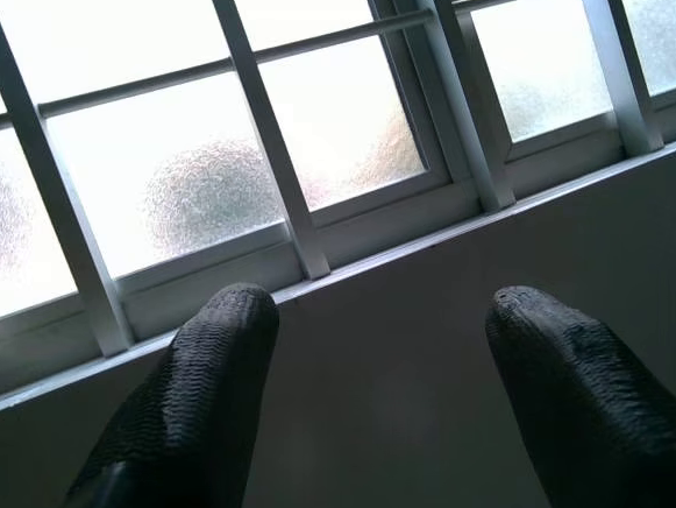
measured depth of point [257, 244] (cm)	45.2
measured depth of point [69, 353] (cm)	41.5
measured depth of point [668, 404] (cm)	6.0
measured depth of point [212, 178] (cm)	45.7
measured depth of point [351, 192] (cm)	48.0
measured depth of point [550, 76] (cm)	52.2
